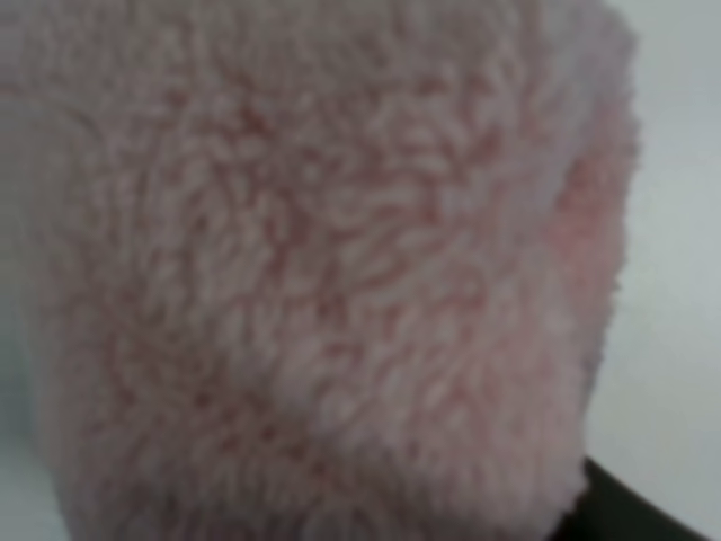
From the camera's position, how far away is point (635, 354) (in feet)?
0.650

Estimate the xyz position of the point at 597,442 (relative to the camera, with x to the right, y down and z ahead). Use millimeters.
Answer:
(71, 52, 207)

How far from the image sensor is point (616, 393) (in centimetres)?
20.2

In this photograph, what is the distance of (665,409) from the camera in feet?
0.672

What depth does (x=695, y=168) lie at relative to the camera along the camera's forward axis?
182 mm

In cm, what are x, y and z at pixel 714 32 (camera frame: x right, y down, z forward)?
(8.8, -5.8, 17.1)

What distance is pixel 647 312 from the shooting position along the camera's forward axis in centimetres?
19.4

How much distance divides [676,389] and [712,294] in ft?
0.099

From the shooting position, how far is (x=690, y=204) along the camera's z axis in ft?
0.607

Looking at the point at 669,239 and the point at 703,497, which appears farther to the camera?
the point at 703,497

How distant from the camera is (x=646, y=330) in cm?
19.6

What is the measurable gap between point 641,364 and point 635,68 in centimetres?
8.3

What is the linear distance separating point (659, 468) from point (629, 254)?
0.071 m

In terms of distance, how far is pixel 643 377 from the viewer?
0.201 metres

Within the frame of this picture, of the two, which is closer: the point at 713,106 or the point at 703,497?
the point at 713,106

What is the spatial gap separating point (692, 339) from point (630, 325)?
0.019m

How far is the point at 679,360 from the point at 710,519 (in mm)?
59

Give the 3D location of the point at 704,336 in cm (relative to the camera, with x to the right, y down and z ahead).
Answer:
(9.9, 2.0, 19.8)

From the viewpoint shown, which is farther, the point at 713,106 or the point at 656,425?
the point at 656,425

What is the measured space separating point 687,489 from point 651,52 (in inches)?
5.23

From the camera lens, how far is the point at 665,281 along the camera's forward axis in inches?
7.55
